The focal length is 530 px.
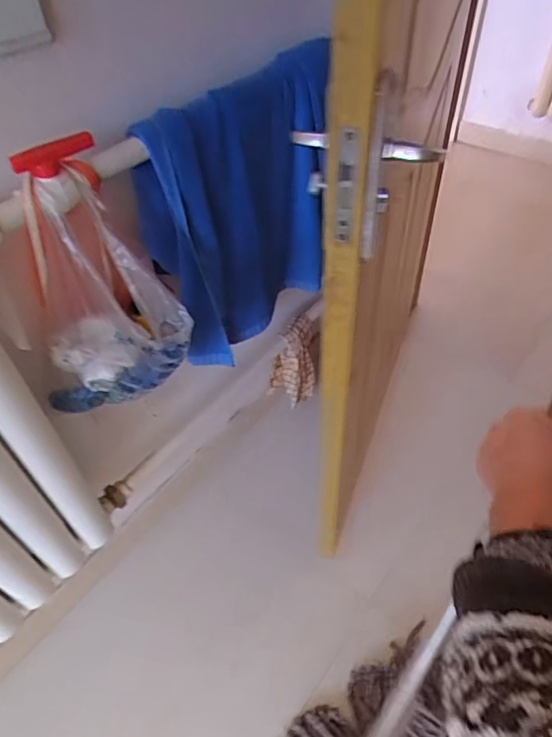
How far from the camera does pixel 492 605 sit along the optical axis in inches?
12.59

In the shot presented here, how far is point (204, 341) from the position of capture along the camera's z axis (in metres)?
0.951

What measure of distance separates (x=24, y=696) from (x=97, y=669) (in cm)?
15.1

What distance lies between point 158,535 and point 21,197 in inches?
36.79

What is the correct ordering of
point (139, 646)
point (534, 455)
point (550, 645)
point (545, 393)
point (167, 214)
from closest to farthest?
point (550, 645) < point (534, 455) < point (167, 214) < point (139, 646) < point (545, 393)

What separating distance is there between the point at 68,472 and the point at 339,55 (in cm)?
70.6

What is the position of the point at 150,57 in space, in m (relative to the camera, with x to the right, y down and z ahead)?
(-0.191, -0.471, 0.799)

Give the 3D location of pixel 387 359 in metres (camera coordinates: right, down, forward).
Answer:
(0.325, -0.027, 1.534)

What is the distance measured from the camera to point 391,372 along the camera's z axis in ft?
5.096

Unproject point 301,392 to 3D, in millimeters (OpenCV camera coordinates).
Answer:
(68, 64, 1389)

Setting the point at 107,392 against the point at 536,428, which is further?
the point at 107,392

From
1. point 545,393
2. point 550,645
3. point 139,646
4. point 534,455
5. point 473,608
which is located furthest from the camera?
point 545,393

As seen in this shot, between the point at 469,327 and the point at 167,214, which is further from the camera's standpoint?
the point at 469,327

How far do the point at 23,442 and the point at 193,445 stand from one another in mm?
588

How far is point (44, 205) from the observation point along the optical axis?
602 millimetres

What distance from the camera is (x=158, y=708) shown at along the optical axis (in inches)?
47.32

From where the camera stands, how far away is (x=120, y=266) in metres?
0.675

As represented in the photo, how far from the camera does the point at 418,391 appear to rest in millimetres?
1575

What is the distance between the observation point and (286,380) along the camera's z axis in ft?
4.479

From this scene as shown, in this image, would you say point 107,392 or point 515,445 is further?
point 107,392

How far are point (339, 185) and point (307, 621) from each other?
1.208 metres

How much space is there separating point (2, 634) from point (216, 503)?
59.1cm

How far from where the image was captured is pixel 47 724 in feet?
3.534
